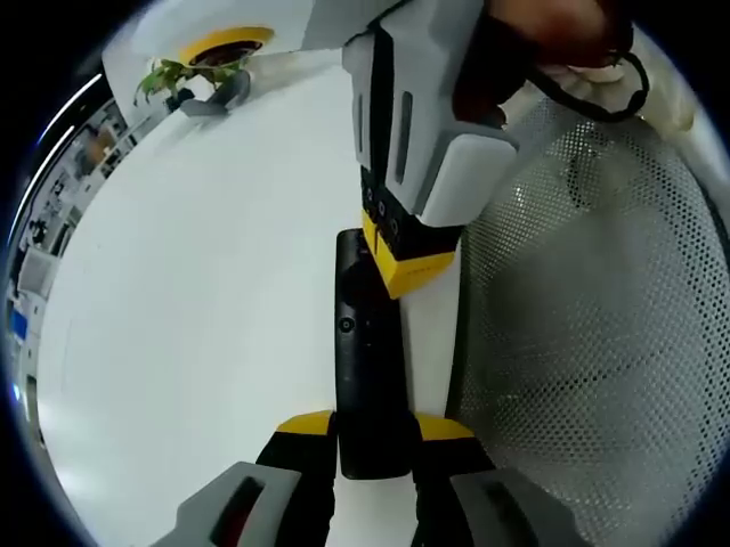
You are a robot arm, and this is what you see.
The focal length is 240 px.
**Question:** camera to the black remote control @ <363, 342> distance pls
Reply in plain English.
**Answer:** 127mm, roughly.

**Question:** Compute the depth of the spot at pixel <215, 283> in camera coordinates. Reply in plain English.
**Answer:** I'd estimate 159mm.

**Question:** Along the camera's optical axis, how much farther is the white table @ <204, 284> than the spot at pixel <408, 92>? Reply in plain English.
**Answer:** Around 117mm, I think.

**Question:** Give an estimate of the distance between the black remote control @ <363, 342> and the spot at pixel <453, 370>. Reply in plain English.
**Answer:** My estimate is 58mm.

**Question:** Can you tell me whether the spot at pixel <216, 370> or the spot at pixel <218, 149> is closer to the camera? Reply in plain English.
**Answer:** Going with the spot at pixel <216, 370>.

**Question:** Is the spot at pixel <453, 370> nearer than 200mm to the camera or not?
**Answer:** yes

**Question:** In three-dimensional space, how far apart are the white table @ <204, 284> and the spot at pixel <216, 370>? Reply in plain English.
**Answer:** 72mm or so.

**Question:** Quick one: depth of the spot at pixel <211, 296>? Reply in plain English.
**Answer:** Depth: 154mm.

